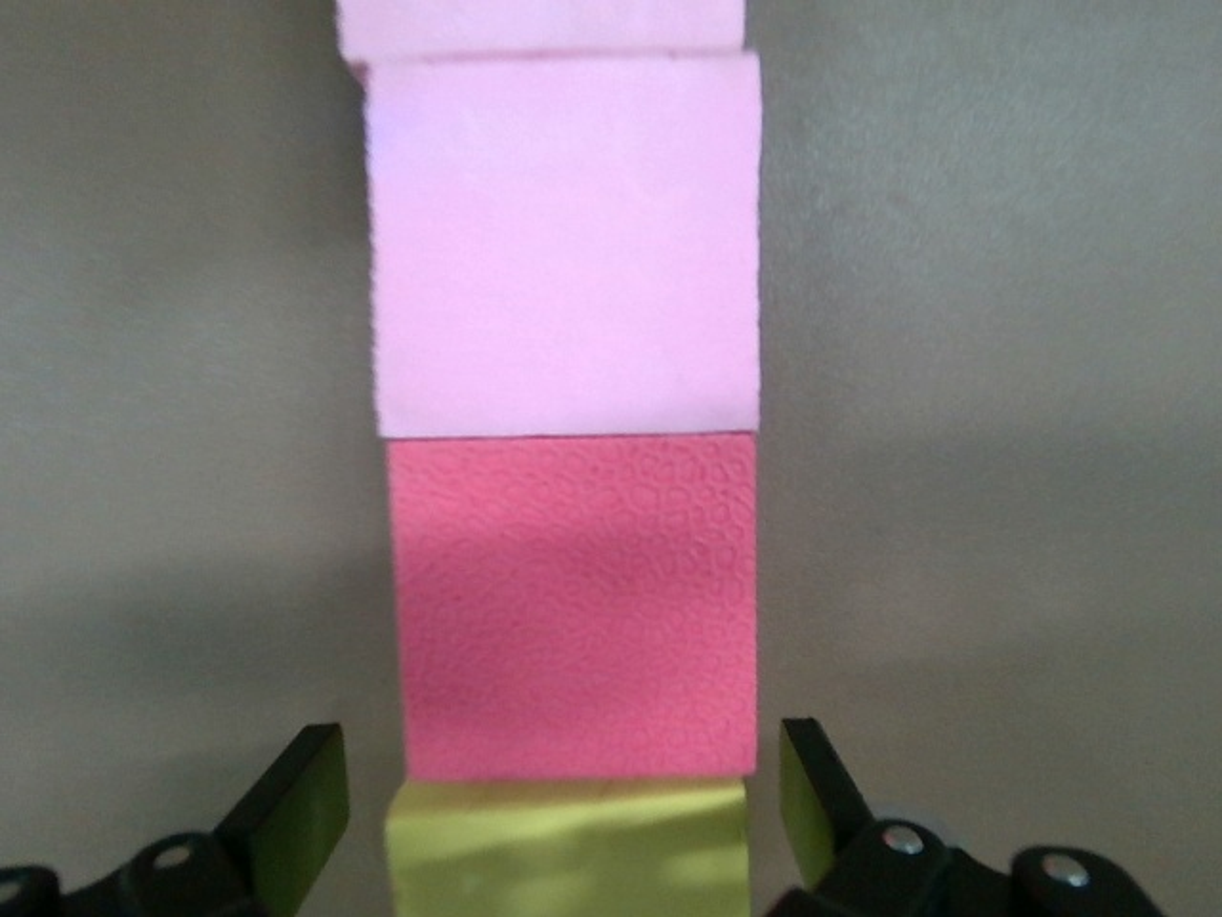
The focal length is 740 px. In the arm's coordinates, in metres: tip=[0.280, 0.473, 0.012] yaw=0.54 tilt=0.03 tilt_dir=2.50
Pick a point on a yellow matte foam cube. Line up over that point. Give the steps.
Yellow matte foam cube: at (566, 847)
Where the gripper would land: (566, 730)
Error right in the picture ≈ 0.003 m
Error up in the picture ≈ -0.005 m
Picture right, in the arm's axes = (cos(yaw), sin(yaw)) = (cos(0.54), sin(0.54)) = (0.858, 0.514)
Picture up, in the arm's axes = (-sin(yaw), cos(yaw)) = (-0.514, 0.858)
Move = error right × picture right + error up × picture up = 0.003 × (0.858, 0.514) + (-0.005) × (-0.514, 0.858) = (0.005, -0.003) m
Goal = tip + move = (0.280, 0.473) + (0.005, -0.003) = (0.285, 0.470) m
Distance to move = √(0.005² + (-0.003)²) = 0.006 m
Lined up to begin with (within 0.02 m)? 0.006 < 0.02, so yes
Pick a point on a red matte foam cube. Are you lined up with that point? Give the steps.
Red matte foam cube: at (581, 604)
Where the gripper would land: (566, 730)
Error right in the picture ≈ 0.006 m
Error up in the picture ≈ 0.039 m
Picture right, in the arm's axes = (cos(yaw), sin(yaw)) = (cos(0.54), sin(0.54)) = (0.858, 0.514)
Picture up, in the arm's axes = (-sin(yaw), cos(yaw)) = (-0.514, 0.858)
Move = error right × picture right + error up × picture up = 0.006 × (0.858, 0.514) + 0.039 × (-0.514, 0.858) = (-0.015, 0.037) m
Goal = tip + move = (0.280, 0.473) + (-0.015, 0.037) = (0.265, 0.510) m
Distance to move = √((-0.015)² + 0.037²) = 0.040 m
Lined up (within 0.02 m)? 0.040 ≥ 0.02, so no
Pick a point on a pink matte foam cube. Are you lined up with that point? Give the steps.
Pink matte foam cube: at (566, 243)
Where the gripper would land: (566, 730)
Error right in the picture ≈ 0.004 m
Error up in the picture ≈ 0.099 m
Picture right, in the arm's axes = (cos(yaw), sin(yaw)) = (cos(0.54), sin(0.54)) = (0.858, 0.514)
Picture up, in the arm's axes = (-sin(yaw), cos(yaw)) = (-0.514, 0.858)
Move = error right × picture right + error up × picture up = 0.004 × (0.858, 0.514) + 0.099 × (-0.514, 0.858) = (-0.047, 0.087) m
Goal = tip + move = (0.280, 0.473) + (-0.047, 0.087) = (0.233, 0.560) m
Distance to move = √((-0.047)² + 0.087²) = 0.099 m
Lined up (within 0.02 m)? 0.099 ≥ 0.02, so no
